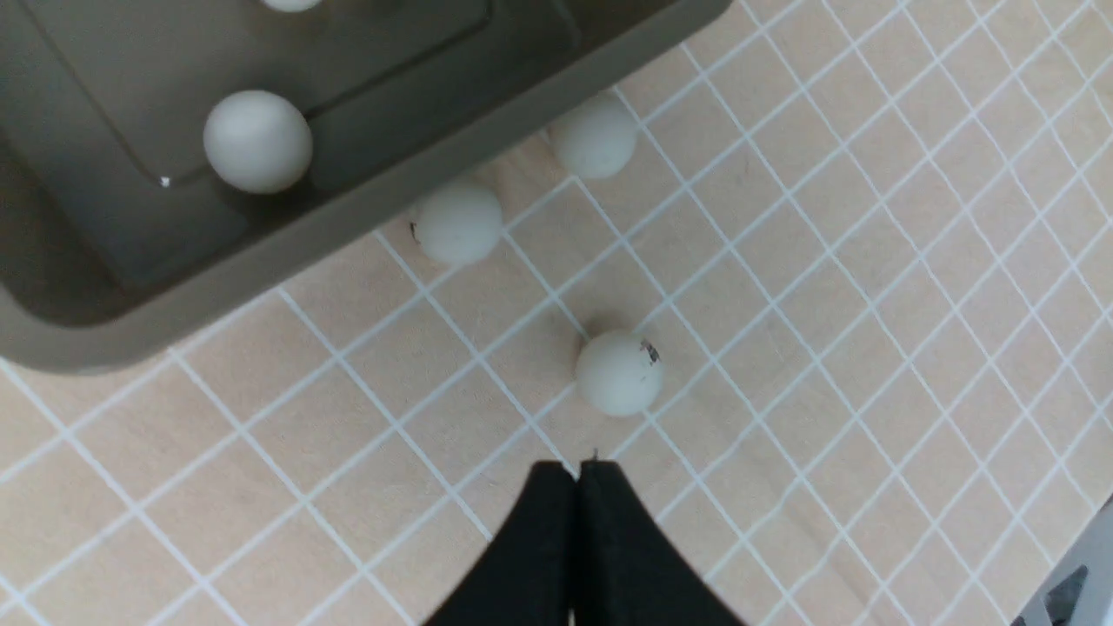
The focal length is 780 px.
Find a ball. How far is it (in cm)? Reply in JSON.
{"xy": [256, 129], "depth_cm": 29.9}
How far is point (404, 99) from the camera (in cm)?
35.6
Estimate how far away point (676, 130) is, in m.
0.407
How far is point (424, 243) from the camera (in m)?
0.330
